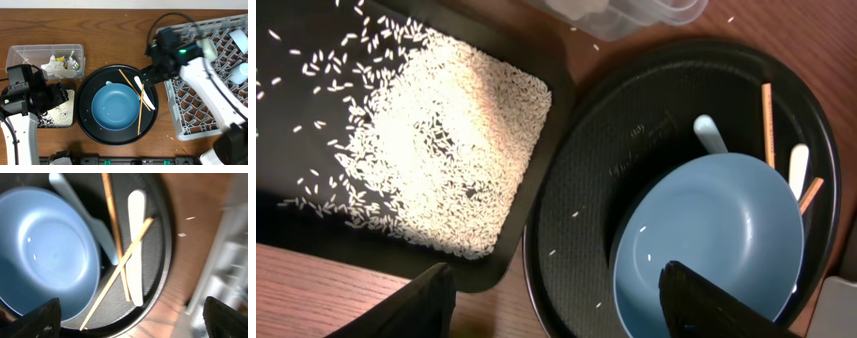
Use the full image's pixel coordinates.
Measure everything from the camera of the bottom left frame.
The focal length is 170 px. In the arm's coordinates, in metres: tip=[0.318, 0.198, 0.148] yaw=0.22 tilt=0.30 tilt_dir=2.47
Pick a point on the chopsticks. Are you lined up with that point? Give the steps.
Chopsticks: at (116, 226)
Where the gripper would land: (152, 255)
Error right in the image ≈ -0.054 m
Error up in the image ≈ 0.041 m
Image right, in the arm's axes = (cos(yaw), sin(yaw)) = (cos(0.22), sin(0.22)) = (0.976, 0.218)
Image up, in the arm's axes = (-sin(yaw), cos(yaw)) = (-0.218, 0.976)
Move = error right × image right + error up × image up = -0.054 × (0.976, 0.218) + 0.041 × (-0.218, 0.976) = (-0.062, 0.028) m
Target = tip + move = (0.318, 0.198) + (-0.062, 0.028) = (0.256, 0.226) m
Distance to move = √((-0.062)² + 0.028²) = 0.068 m
Lined up (within 0.02 m)? 0.068 ≥ 0.02, so no
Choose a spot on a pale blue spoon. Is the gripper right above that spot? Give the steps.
Pale blue spoon: at (80, 211)
Where the gripper would land: (152, 255)
Error right in the image ≈ -0.108 m
Error up in the image ≈ 0.063 m
Image right, in the arm's axes = (cos(yaw), sin(yaw)) = (cos(0.22), sin(0.22)) = (0.976, 0.218)
Image up, in the arm's axes = (-sin(yaw), cos(yaw)) = (-0.218, 0.976)
Move = error right × image right + error up × image up = -0.108 × (0.976, 0.218) + 0.063 × (-0.218, 0.976) = (-0.119, 0.038) m
Target = tip + move = (0.318, 0.198) + (-0.119, 0.038) = (0.199, 0.236) m
Distance to move = √((-0.119)² + 0.038²) = 0.125 m
Lined up (within 0.02 m)? 0.125 ≥ 0.02, so no
